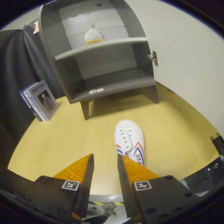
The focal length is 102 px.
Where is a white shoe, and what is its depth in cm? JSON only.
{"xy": [129, 140], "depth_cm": 24.7}
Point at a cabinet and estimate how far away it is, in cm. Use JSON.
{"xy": [100, 56], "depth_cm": 50.3}
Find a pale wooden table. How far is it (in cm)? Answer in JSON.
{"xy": [56, 146], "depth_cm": 37.3}
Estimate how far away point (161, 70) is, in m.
0.259
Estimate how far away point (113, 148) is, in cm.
31.0
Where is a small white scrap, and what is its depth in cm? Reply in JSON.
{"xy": [96, 91], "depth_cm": 39.0}
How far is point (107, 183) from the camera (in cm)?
21.8
